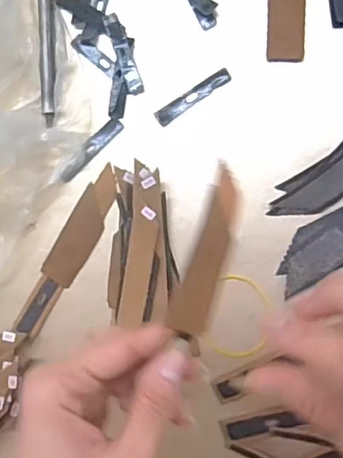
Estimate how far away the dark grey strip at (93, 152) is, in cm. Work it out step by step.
Opposite edges: (120, 120), (60, 179)
Physical span ≈ 5.5 cm
Apparent span = √((120 − 60)² + (179 − 120)²) = 84 px
Focal length ≈ 560 px
Depth = focal length × physical span ÷ apparent span = 560 × 5.5 ÷ 84 = 36.7 cm
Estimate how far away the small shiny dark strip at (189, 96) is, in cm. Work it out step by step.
Opposite edges: (157, 121), (229, 73)
Physical span ≈ 5.5 cm
Apparent span = √((229 − 157)² + (121 − 73)²) = 87 px
Depth = focal length × physical span ÷ apparent span = 560 × 5.5 ÷ 87 = 35.4 cm
